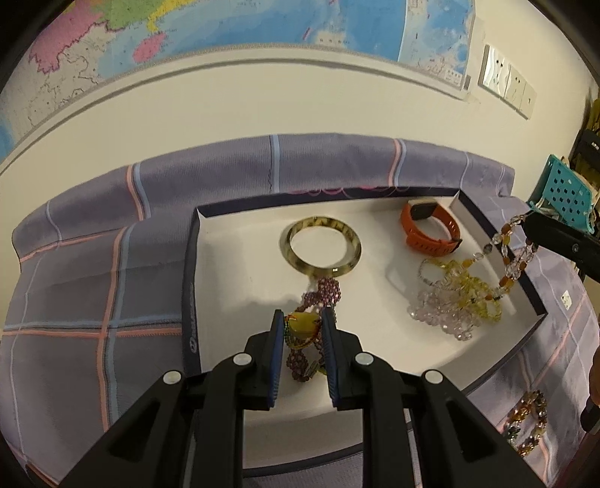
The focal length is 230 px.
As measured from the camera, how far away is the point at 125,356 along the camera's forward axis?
0.12 m

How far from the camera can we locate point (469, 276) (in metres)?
0.17

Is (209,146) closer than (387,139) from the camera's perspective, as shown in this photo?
Yes

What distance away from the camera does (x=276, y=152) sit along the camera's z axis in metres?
0.24

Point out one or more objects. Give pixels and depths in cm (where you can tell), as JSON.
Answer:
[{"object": "teal perforated plastic basket", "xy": [566, 194]}, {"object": "white tray", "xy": [231, 263], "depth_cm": 17.4}]

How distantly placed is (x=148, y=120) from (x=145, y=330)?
217 mm

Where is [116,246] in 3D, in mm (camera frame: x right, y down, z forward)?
(-177, -12, 168)

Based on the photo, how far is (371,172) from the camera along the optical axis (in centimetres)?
28.4

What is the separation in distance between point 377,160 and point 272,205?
171 mm

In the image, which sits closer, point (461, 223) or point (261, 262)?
point (261, 262)

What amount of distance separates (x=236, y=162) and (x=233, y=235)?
9.7cm

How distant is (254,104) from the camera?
20.6 cm

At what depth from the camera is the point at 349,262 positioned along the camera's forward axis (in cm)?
17.5

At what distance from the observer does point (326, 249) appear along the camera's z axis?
7.43 inches

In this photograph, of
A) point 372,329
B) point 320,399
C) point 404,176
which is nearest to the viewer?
point 320,399

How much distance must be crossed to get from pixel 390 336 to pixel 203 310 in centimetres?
13.0

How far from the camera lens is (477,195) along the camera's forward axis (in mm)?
282

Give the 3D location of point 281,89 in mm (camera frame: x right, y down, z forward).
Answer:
(-21, -185, 200)
